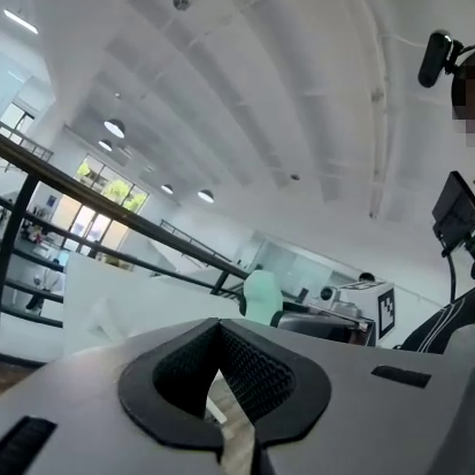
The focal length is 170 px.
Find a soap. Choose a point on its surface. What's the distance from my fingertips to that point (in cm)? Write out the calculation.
Where the fingertips would meet: pixel (226, 314), depth ≈ 11.0 cm
Soap: pixel (260, 293), depth ≈ 16.4 cm
Forward = object depth - fingertip depth = 16.4 - 11.0 = 5.4 cm
Right of the fingertips ≈ 3.7 cm
Down from the fingertips ≈ 0.5 cm
Distance = √(forward² + right² + down²) = √(5.4² + 3.7² + 0.5²) = 6.6 cm
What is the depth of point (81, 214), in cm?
557.3
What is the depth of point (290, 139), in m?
3.27
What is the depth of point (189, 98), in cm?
334.1
